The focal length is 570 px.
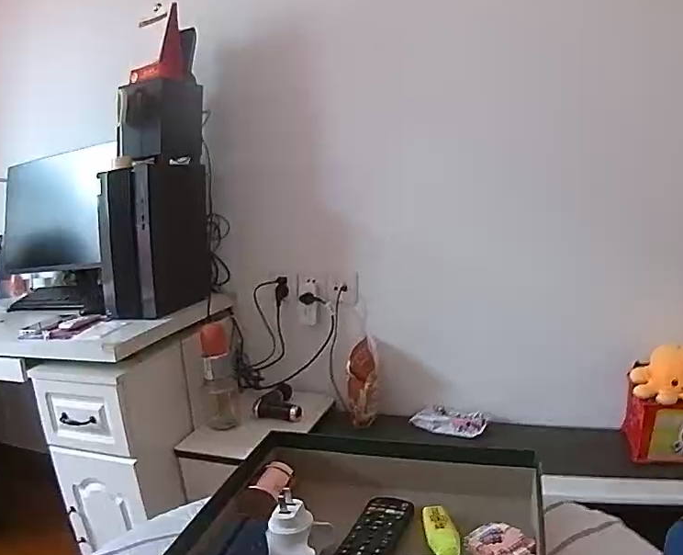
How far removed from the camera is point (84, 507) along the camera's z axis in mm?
1233

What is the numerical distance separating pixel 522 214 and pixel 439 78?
0.411m

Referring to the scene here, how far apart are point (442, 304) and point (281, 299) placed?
445 mm

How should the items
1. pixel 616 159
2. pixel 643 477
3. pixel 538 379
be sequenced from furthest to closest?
pixel 538 379 → pixel 616 159 → pixel 643 477

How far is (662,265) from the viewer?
1.260 meters

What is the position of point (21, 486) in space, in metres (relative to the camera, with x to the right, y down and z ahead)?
(-1.328, 0.745, 1.900)

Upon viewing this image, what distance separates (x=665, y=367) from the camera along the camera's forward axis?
3.678ft

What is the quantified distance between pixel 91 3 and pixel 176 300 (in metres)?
1.168

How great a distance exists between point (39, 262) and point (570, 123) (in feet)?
5.255

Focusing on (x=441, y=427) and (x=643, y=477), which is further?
(x=441, y=427)

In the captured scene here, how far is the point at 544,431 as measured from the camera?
134.4 centimetres

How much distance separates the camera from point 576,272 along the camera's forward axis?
133.2cm

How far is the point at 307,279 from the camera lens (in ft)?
5.073

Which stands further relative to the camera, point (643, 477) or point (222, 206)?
point (222, 206)

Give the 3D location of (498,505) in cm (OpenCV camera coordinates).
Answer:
(14.8, 22.0, 50.0)

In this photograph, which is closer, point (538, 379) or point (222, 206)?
point (538, 379)

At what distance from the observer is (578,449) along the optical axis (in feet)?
4.040

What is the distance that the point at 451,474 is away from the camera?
528 millimetres

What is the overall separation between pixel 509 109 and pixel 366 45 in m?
0.412

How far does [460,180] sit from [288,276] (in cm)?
52.7

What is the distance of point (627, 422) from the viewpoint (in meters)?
1.269

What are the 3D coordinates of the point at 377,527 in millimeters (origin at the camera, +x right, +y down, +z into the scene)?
(26, 215, 456)

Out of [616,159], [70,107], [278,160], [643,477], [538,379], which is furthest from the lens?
[70,107]
